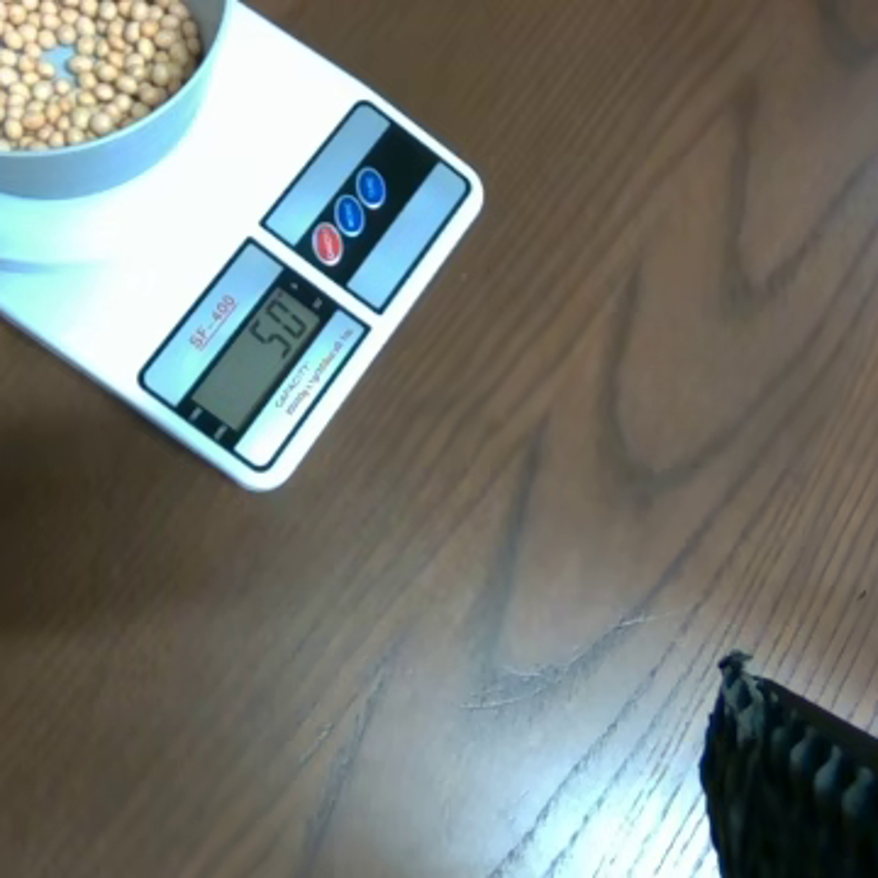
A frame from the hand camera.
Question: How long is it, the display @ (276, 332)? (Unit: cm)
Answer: 5.1 centimetres.

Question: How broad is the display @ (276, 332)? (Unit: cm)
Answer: 2.0 centimetres.

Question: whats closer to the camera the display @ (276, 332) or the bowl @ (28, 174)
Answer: The bowl.

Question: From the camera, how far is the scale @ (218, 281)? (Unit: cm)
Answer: 28.0 centimetres.

